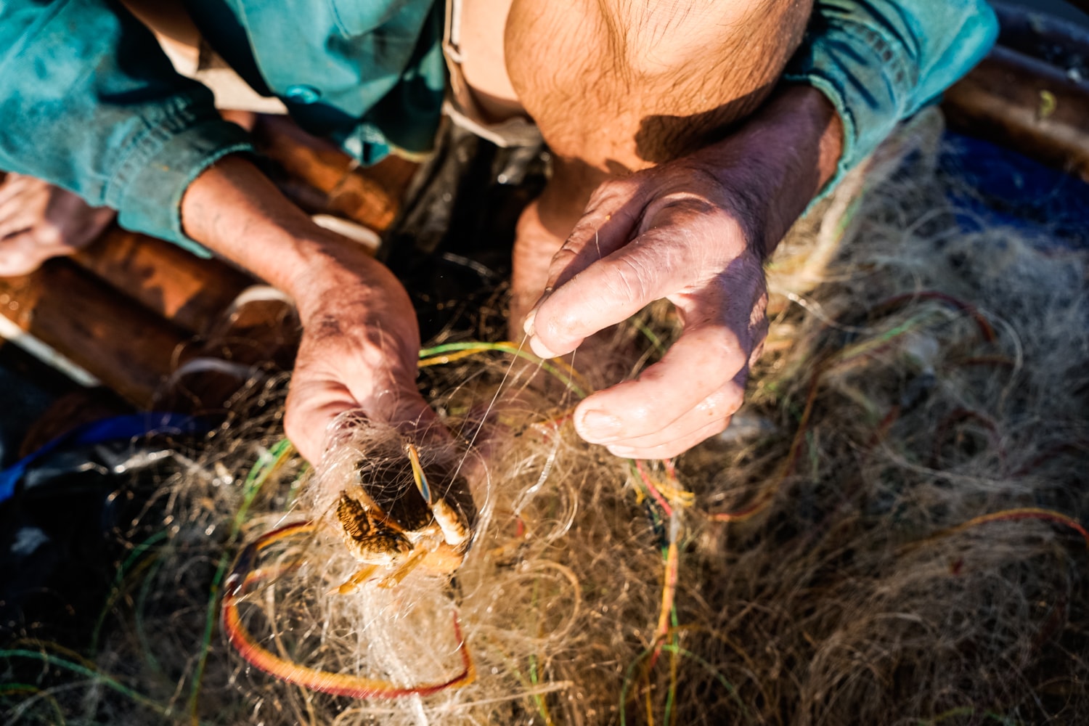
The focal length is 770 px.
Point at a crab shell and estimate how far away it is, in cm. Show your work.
Location: (400, 539)
Endpoints: (337, 518), (466, 547)
Apparent size = sqrt((466 - 337)^2 + (547 - 518)^2) = 132 px
Real size: about 7.0 cm
Distance = focal length * real size / apparent size = 770 * 7.0 / 132 = 40.8 cm
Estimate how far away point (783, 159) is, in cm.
50.4
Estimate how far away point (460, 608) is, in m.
0.500
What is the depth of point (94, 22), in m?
0.536
